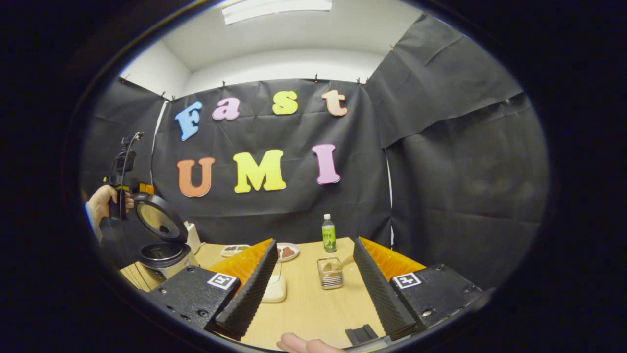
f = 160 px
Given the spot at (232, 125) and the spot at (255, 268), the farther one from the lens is the spot at (232, 125).
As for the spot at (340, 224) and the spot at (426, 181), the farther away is the spot at (340, 224).
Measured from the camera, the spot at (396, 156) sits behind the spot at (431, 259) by 14.3 in.
